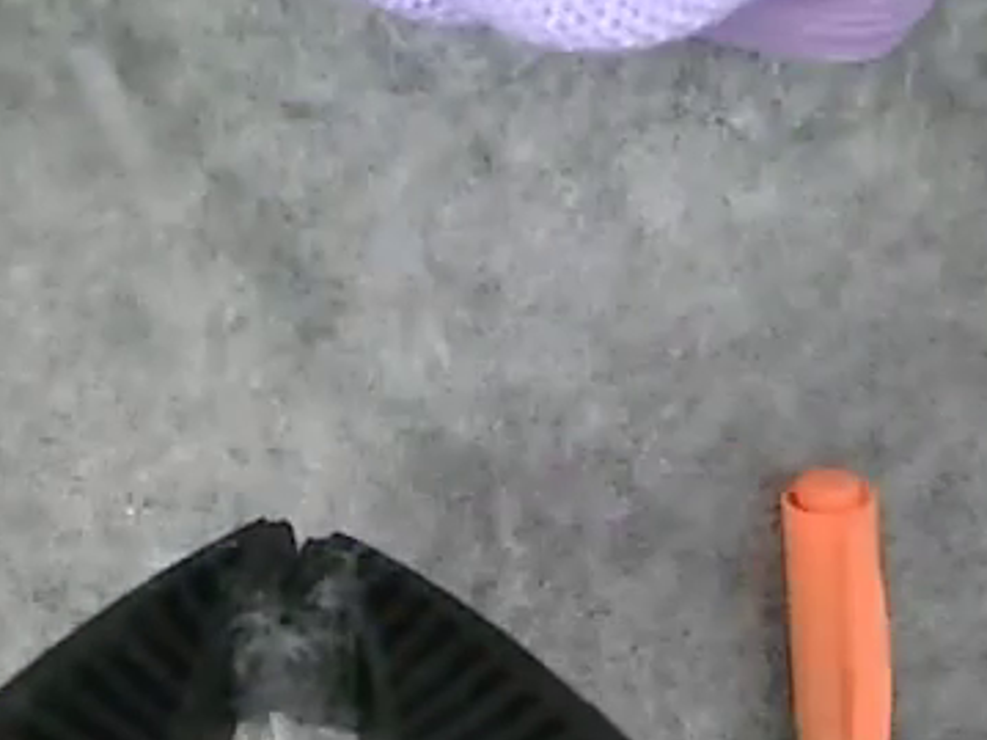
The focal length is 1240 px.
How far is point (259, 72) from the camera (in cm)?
14.8
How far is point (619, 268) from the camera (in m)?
0.162
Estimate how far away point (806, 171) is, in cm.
16.2
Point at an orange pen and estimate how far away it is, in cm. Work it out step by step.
Position in the image: (842, 669)
Edge pixels: (798, 736), (888, 730)
Apparent span = √((888 - 798)² + (736 - 730)²) = 90 px
Physical span ≈ 1.2 cm
Distance from the camera = focal length × physical span / apparent span = 1240 × 1.2 / 90 = 16.5 cm
